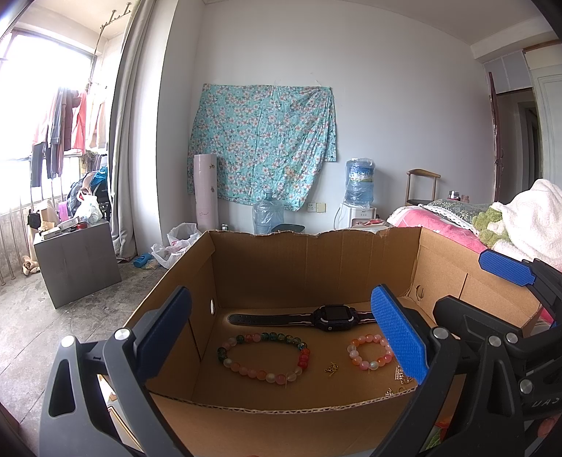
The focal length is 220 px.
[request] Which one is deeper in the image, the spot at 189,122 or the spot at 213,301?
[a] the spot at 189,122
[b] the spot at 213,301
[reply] a
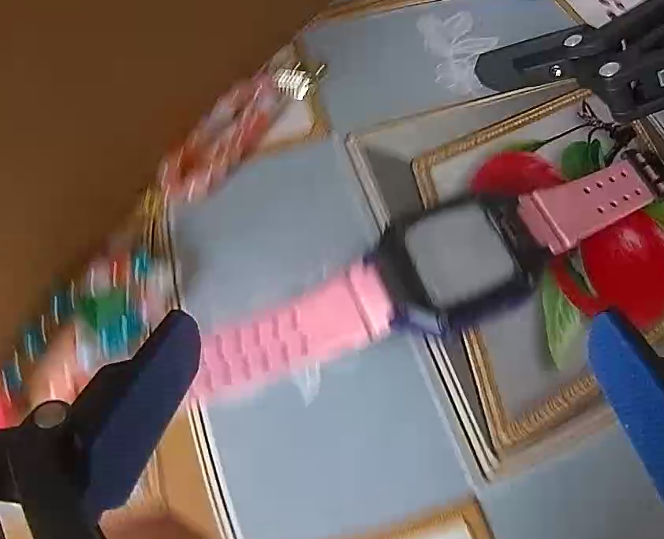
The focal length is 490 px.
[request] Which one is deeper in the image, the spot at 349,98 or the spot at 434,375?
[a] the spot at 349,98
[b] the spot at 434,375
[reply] a
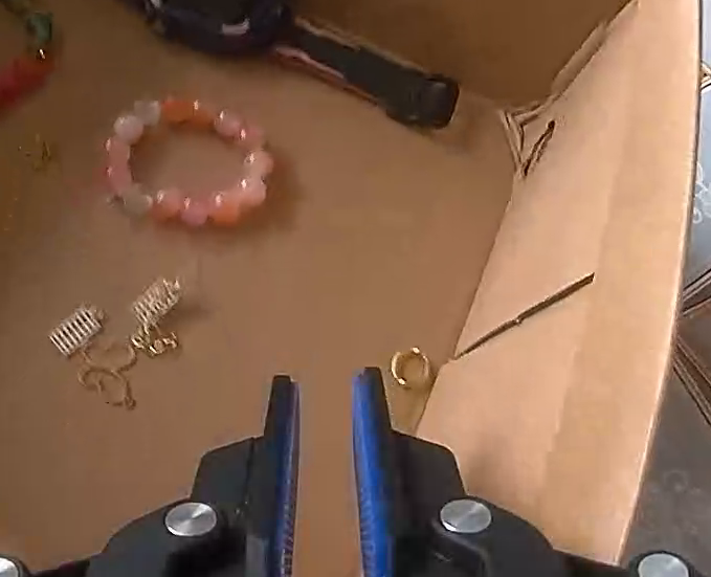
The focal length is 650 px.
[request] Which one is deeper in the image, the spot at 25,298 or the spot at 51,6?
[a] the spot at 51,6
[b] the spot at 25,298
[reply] a
